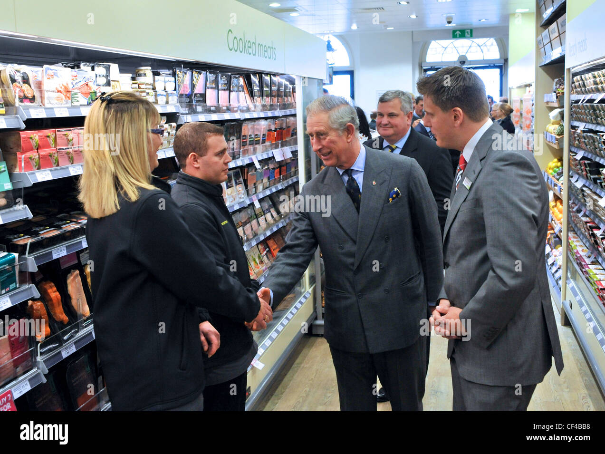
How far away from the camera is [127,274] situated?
1629 millimetres

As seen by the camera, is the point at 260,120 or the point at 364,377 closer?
the point at 364,377

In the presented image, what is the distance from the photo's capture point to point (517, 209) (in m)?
1.70

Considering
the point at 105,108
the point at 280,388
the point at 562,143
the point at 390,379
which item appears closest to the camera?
the point at 105,108

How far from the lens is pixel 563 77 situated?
674 centimetres

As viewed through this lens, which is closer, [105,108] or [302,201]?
[105,108]

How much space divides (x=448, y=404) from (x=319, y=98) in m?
2.33

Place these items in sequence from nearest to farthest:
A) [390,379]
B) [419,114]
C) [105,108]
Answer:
[105,108]
[390,379]
[419,114]

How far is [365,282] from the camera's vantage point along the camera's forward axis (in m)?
2.36

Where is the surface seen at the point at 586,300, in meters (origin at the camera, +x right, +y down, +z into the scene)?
(2.17, 0.56, 4.27)

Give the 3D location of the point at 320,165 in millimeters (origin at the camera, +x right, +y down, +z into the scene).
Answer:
(159, -554, 5058)

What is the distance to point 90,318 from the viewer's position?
2485 mm

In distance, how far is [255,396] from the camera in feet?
11.6

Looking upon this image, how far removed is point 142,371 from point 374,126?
11.0 meters

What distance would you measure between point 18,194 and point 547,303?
194 cm

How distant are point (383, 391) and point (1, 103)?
2.96 m

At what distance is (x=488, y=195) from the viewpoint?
176 centimetres

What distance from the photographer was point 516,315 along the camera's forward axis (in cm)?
184

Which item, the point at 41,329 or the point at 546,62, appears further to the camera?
the point at 546,62

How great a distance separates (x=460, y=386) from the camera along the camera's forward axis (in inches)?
78.1

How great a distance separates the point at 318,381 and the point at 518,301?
2.59 metres

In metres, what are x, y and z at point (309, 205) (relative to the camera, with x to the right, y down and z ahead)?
(0.03, -0.10, 2.47)

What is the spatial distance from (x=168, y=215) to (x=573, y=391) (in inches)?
131
